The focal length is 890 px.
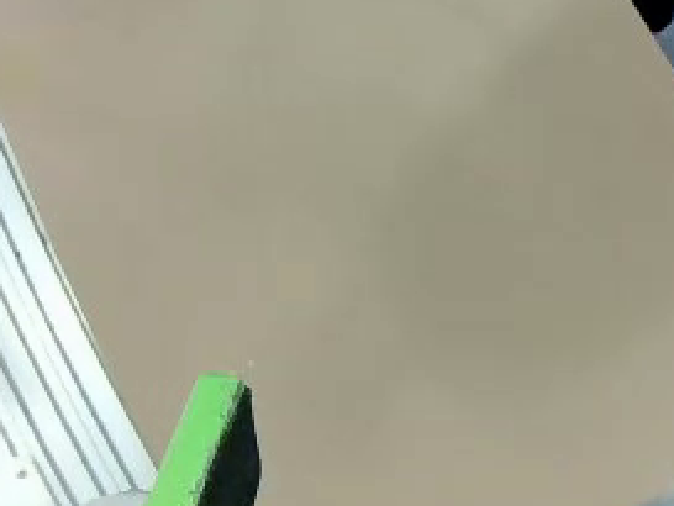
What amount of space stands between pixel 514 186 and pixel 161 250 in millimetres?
311

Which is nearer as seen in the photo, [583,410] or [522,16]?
[583,410]

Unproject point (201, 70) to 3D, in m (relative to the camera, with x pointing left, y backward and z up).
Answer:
(0.120, -0.764, 0.156)

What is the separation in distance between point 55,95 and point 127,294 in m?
0.183

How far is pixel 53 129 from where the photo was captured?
2.408ft

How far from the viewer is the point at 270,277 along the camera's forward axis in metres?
0.735

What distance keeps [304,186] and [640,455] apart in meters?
0.375

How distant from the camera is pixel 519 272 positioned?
766mm

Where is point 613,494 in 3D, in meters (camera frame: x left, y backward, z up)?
(-0.233, -0.735, -0.214)

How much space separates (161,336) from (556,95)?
1.368 ft

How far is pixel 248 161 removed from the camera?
75.2cm

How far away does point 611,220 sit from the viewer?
78.7cm

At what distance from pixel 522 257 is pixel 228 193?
258mm

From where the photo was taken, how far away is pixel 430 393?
73.3cm

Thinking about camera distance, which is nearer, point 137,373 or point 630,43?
point 137,373

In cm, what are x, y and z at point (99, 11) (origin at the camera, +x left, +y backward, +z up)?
(21.5, -76.0, 20.9)

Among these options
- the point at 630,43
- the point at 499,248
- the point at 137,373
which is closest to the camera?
the point at 137,373

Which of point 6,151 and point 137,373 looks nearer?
point 137,373

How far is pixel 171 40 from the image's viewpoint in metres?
0.765

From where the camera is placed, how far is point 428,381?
734 mm

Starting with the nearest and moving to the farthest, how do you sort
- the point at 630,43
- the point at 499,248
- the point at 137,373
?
1. the point at 137,373
2. the point at 499,248
3. the point at 630,43

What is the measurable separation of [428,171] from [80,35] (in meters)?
0.330

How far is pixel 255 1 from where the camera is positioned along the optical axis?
783 mm
